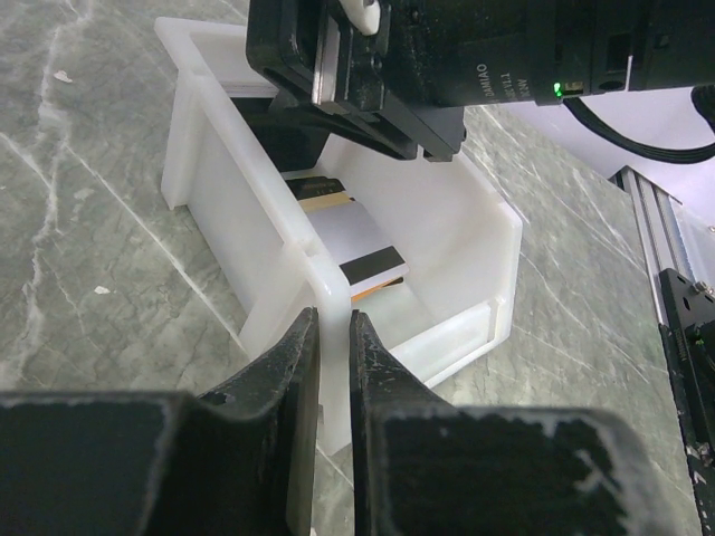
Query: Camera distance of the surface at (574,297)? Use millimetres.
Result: Roughly 337 mm
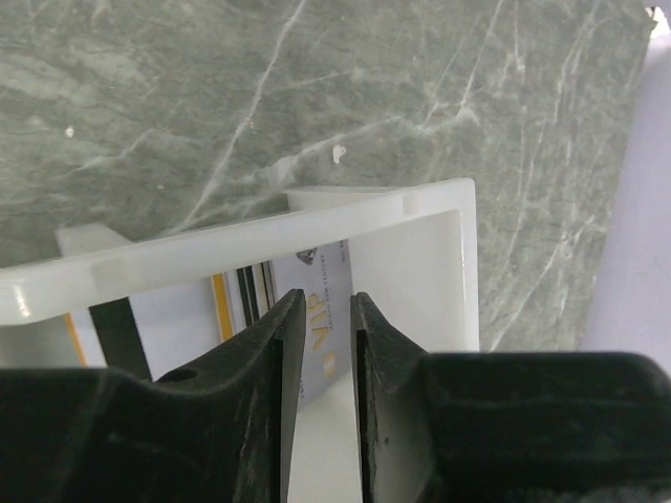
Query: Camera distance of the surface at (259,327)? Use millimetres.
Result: Roughly 107 mm
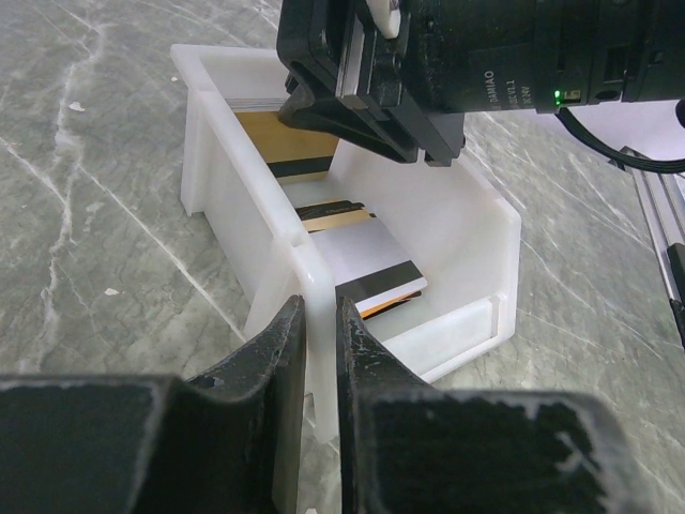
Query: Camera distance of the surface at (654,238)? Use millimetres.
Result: Roughly 410 mm
